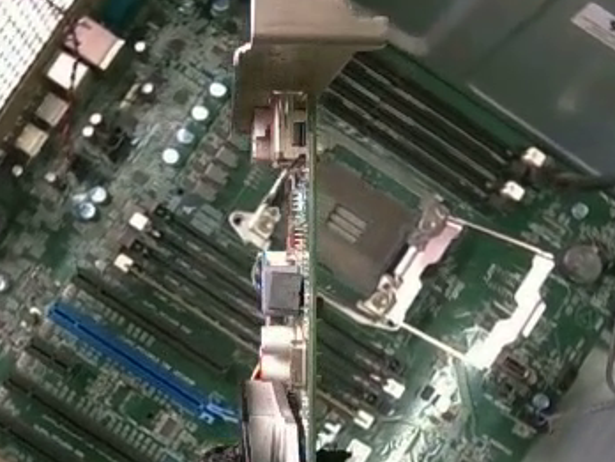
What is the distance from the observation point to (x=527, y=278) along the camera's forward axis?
32.4 centimetres

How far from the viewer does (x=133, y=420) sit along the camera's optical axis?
336mm

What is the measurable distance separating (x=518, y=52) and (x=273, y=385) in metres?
0.224

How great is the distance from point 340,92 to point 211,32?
0.240ft

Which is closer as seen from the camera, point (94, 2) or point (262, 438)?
point (262, 438)

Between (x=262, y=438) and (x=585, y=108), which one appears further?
(x=585, y=108)

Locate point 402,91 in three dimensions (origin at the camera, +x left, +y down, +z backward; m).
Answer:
(-0.048, -0.072, -0.371)

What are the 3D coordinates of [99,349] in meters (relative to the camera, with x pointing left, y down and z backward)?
(0.101, 0.058, -0.328)

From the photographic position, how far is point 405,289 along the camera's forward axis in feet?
1.154

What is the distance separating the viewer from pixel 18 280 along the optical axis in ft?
1.102

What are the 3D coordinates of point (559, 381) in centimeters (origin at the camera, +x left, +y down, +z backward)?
(-12.9, 7.8, -36.9)

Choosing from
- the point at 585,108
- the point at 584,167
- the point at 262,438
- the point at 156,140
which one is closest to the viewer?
the point at 262,438

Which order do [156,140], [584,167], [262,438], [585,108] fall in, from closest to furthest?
[262,438] < [585,108] < [156,140] < [584,167]

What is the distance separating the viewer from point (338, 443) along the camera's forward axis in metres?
0.350

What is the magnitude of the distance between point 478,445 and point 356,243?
12.1 cm

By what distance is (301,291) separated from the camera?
0.147 m

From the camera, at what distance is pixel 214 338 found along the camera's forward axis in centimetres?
34.4

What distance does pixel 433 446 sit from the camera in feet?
1.166

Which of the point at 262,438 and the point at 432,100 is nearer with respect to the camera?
the point at 262,438

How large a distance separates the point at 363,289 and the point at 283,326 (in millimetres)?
210

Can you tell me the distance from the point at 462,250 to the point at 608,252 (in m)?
0.079

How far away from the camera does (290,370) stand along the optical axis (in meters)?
0.147

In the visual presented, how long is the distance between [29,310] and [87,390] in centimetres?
5.0
